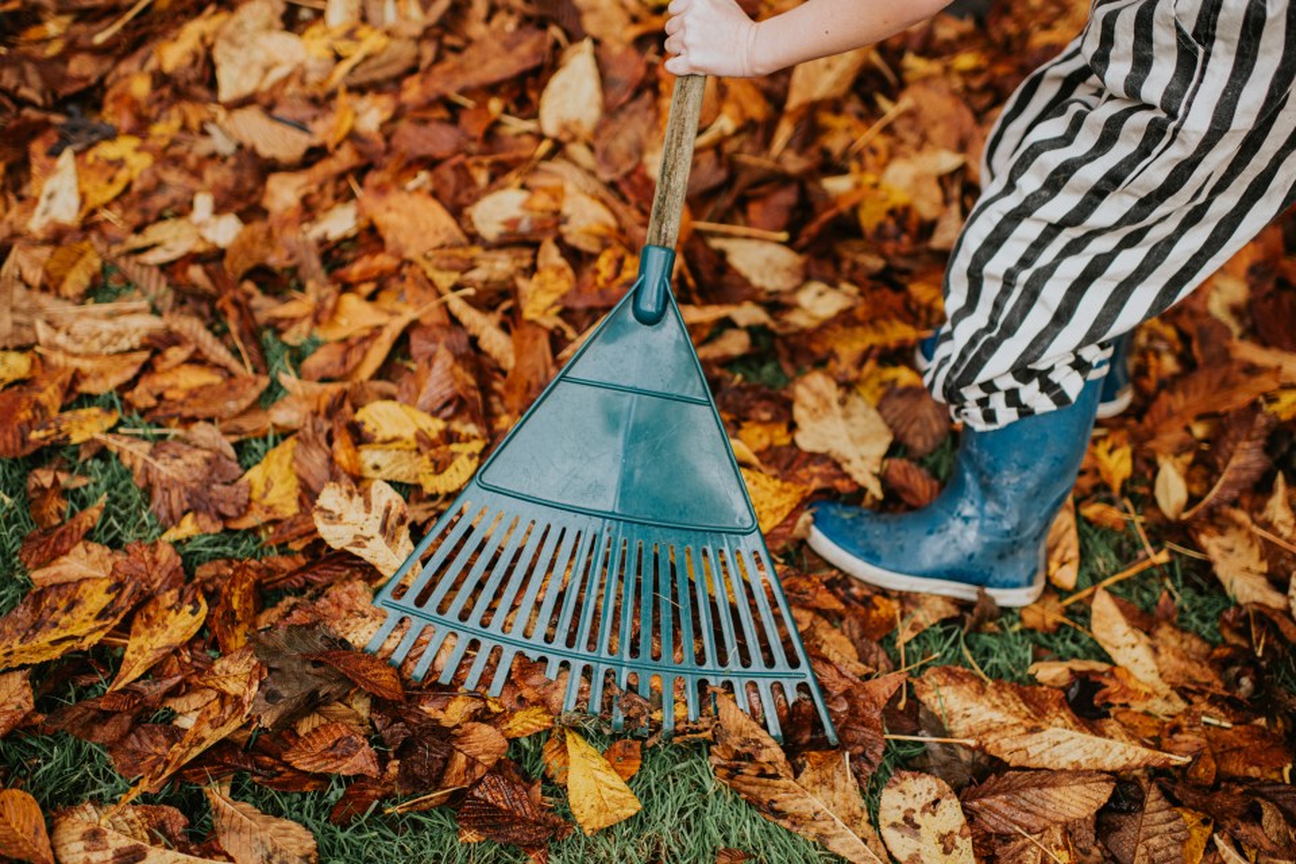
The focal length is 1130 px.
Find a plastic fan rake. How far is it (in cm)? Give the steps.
Location: (612, 525)
Edges: (579, 704), (693, 77)
Apparent size = √((693 - 579)² + (704 - 77)²) = 637 px
Real size ≈ 49.5 cm
Depth = focal length × real size / apparent size = 1130 × 49.5 / 637 = 87.8 cm
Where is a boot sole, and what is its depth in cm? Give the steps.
Location: (920, 582)
Edges: (812, 547), (1038, 598)
Apparent size = √((1038 - 812)² + (598 - 547)²) = 232 px
Real size ≈ 20.2 cm
Depth = focal length × real size / apparent size = 1130 × 20.2 / 232 = 98.4 cm
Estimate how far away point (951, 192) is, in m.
1.27
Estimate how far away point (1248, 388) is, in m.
1.11
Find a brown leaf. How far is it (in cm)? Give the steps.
Location: (1030, 725)
Edges: (914, 685), (1179, 763)
Apparent size = √((1179 - 914)² + (763 - 685)²) = 276 px
Real size ≈ 21.5 cm
Depth = focal length × real size / apparent size = 1130 × 21.5 / 276 = 88.0 cm
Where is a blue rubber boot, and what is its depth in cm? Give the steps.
Location: (972, 513)
Edges: (853, 575), (1088, 440)
Apparent size = √((1088 - 853)² + (575 - 440)²) = 271 px
Real size ≈ 23.3 cm
Depth = focal length × real size / apparent size = 1130 × 23.3 / 271 = 97.2 cm
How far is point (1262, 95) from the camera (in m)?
0.71
